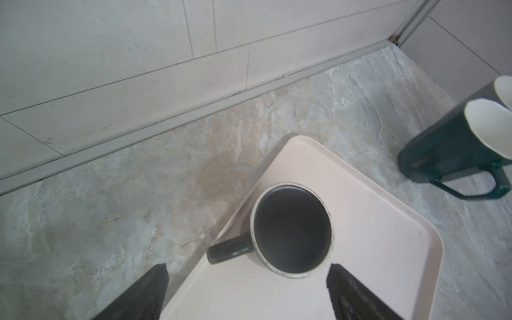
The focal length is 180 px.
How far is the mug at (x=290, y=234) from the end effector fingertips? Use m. approx. 0.081 m
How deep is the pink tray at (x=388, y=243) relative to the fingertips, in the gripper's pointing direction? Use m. approx. 0.128 m
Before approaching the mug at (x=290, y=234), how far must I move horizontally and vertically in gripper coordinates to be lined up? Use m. 0.041 m right, 0.034 m down
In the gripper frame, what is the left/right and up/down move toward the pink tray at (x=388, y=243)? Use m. 0.213 m right, 0.122 m down
